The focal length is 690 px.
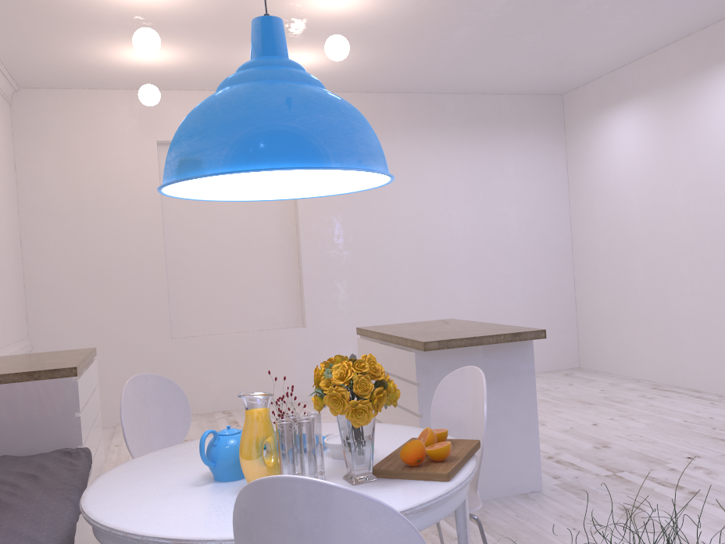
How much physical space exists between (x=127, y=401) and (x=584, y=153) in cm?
572

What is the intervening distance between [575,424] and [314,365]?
2613 millimetres

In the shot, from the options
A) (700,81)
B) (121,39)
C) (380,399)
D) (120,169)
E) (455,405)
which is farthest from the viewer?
(120,169)

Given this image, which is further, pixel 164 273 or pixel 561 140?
pixel 561 140

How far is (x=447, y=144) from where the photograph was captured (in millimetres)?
7019

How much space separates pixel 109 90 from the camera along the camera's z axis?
20.1 feet

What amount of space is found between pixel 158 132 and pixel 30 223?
1.33 m

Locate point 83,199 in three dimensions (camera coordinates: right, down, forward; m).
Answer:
(-2.41, -0.62, 6.05)

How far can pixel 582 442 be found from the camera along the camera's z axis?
442 cm

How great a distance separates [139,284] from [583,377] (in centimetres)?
429

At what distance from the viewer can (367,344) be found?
163 inches

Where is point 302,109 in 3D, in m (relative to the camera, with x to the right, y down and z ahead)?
(-0.13, -0.34, 1.48)

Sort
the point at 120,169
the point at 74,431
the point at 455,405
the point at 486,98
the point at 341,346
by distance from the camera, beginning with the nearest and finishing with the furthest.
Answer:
1. the point at 455,405
2. the point at 74,431
3. the point at 120,169
4. the point at 341,346
5. the point at 486,98

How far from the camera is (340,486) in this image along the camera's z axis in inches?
46.4

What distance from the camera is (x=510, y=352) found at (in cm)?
352

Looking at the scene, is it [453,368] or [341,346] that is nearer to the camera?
[453,368]

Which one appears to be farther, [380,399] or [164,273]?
[164,273]

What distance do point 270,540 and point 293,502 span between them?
0.11 m

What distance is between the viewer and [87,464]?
2.93m

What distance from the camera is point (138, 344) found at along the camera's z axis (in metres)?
6.15

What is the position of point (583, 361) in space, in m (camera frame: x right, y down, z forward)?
(2.36, 0.96, 7.34)

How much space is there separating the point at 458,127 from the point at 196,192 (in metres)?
5.56

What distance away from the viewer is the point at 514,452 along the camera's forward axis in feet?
11.5
